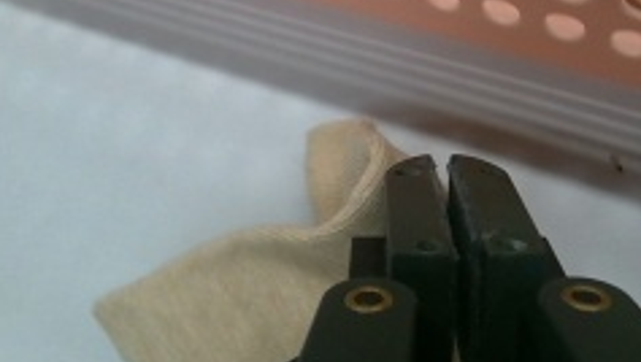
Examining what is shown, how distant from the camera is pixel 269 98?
173 mm

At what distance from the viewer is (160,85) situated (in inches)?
7.34

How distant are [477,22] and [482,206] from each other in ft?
0.233

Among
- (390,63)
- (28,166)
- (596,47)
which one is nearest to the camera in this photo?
(596,47)

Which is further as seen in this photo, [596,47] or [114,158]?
[114,158]

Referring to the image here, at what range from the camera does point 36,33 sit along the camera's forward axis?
0.208m

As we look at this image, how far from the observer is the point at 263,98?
17.4 centimetres

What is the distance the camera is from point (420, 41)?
164 millimetres

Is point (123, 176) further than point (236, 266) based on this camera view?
Yes

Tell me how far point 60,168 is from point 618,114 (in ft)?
0.527

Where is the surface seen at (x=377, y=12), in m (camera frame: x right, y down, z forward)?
(0.016, -0.047, 0.163)

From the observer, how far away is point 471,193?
0.312 feet

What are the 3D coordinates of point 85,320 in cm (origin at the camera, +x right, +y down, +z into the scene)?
(-6.3, 3.8, 16.9)

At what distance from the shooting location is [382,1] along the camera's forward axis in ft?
0.508

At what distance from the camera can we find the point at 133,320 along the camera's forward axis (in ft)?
0.506

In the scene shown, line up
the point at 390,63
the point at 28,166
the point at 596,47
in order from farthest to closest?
1. the point at 28,166
2. the point at 390,63
3. the point at 596,47

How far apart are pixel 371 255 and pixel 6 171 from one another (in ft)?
0.479

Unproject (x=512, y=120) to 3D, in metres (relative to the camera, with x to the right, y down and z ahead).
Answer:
(0.051, -0.016, 0.149)

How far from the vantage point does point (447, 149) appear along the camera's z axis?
0.152 m

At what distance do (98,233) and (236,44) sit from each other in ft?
0.224

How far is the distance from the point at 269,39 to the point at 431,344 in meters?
0.124

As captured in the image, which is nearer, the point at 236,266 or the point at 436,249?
the point at 436,249

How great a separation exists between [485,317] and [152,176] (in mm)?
123
